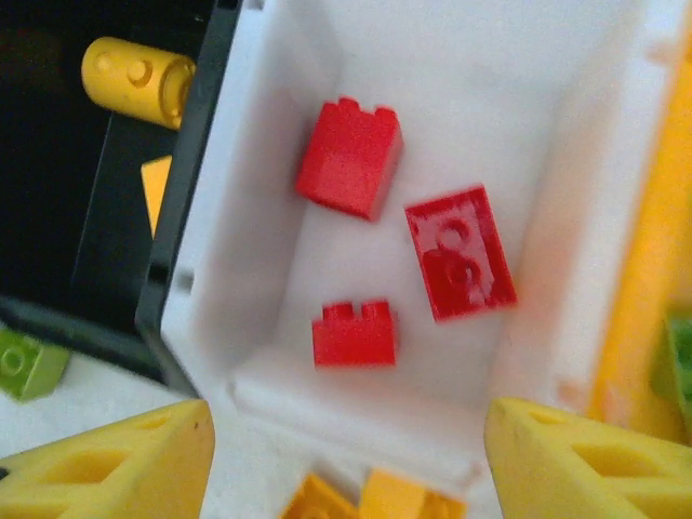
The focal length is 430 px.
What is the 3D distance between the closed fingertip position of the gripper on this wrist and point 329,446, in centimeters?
8.2

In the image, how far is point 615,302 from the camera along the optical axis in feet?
0.342

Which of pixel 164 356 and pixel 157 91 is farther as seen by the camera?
pixel 157 91

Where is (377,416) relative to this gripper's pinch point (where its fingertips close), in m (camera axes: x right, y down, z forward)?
(0.012, 0.022, 0.062)

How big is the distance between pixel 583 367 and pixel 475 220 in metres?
0.072

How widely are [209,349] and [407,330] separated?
8.7 cm

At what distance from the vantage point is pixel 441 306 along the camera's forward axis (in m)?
0.166

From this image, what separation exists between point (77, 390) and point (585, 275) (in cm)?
24.9

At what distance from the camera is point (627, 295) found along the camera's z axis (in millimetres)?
103

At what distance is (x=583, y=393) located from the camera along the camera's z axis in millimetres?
105

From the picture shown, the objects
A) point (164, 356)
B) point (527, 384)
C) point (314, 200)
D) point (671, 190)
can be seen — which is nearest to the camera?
point (671, 190)

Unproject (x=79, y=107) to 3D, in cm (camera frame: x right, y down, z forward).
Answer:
(-13.0, -7.6, 20.9)

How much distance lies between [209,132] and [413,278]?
0.106m

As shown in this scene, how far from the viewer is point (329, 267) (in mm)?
199

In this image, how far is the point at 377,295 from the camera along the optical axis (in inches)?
7.62

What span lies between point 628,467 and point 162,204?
133mm

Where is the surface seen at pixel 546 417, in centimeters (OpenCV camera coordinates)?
(3.8, 2.9, 7.9)

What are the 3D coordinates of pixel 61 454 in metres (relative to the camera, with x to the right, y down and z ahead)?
(-0.045, 0.031, 0.068)

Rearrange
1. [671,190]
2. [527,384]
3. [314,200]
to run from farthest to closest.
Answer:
[314,200] > [527,384] > [671,190]

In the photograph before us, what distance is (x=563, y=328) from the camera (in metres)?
0.108

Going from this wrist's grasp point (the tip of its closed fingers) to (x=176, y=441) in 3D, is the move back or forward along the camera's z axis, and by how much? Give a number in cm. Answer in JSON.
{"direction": "back", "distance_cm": 1.7}

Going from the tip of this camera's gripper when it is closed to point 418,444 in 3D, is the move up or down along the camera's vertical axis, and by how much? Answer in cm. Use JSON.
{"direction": "down", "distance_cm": 2.9}

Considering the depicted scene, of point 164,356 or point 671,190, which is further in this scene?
point 164,356

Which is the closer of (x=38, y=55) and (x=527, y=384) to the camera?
(x=527, y=384)

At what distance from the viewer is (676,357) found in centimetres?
9.9

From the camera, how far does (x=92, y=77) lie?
0.197 meters
